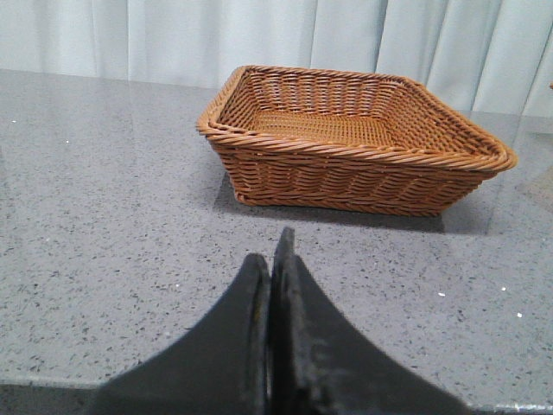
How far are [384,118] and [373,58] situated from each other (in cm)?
20.7

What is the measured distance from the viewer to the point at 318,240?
30.7cm

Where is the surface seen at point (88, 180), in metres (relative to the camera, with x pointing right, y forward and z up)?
(-0.164, 0.370, 0.007)

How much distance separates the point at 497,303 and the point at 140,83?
0.673 m

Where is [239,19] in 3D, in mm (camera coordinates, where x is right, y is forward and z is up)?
(-64, 723, 287)

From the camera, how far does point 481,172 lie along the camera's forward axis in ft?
0.996

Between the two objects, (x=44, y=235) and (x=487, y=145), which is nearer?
(x=44, y=235)

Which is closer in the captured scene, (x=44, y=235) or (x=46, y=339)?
(x=46, y=339)

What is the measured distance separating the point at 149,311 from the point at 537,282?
24.6 cm

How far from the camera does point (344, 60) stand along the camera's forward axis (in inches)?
29.36

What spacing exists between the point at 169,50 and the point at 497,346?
677 mm

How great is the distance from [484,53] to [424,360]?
0.700 metres

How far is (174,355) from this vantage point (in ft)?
0.204

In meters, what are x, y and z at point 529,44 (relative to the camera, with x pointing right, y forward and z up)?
(0.432, 0.732, 0.246)

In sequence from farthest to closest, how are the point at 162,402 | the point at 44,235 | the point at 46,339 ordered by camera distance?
the point at 44,235 → the point at 46,339 → the point at 162,402

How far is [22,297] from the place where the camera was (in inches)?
8.98

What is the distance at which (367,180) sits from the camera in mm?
316

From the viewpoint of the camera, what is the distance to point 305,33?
72.7 centimetres

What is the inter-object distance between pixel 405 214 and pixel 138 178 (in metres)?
0.234

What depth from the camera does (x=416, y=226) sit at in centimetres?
34.1

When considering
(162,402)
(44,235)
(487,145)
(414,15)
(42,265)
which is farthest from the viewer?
(414,15)

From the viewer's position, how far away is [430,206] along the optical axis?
1.126 feet

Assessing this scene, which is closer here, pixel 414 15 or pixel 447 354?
pixel 447 354
